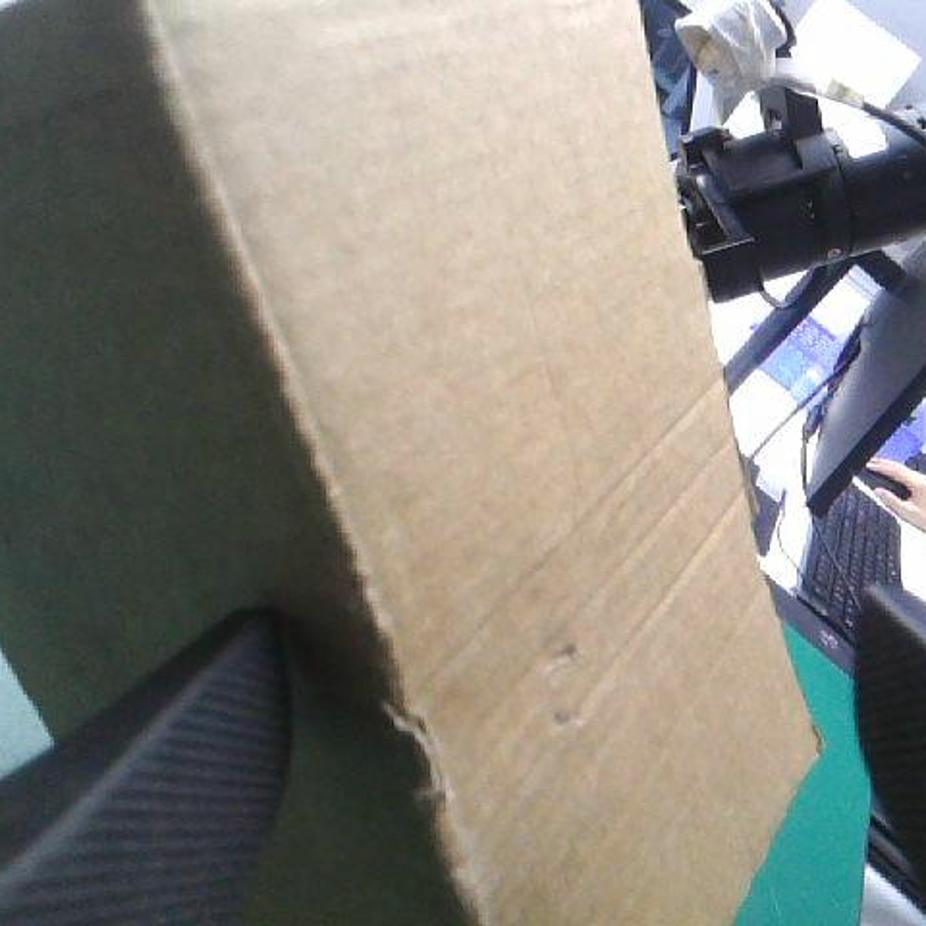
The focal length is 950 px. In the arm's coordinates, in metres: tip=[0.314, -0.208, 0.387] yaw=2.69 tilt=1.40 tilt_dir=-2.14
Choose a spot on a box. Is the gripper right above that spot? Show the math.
Box: at (328, 338)
Where the gripper would land: (507, 735)
Gap right in the image ≈ -0.045 m
Gap up in the image ≈ 0.010 m
Image right, in the arm's axes = (cos(yaw), sin(yaw)) = (cos(2.69), sin(2.69)) = (-0.900, 0.436)
Image up, in the arm's axes = (-sin(yaw), cos(yaw)) = (-0.436, -0.900)
Move = gap right · image right + gap up · image up = -0.045 · (-0.900, 0.436) + 0.010 · (-0.436, -0.900) = (0.036, -0.029) m
Target = tip + move = (0.314, -0.208) + (0.036, -0.029) = (0.350, -0.237) m
Distance to move = √(0.036² + (-0.029)²) = 0.046 m
Lined up (within 0.02 m)? 0.046 ≥ 0.02, so no
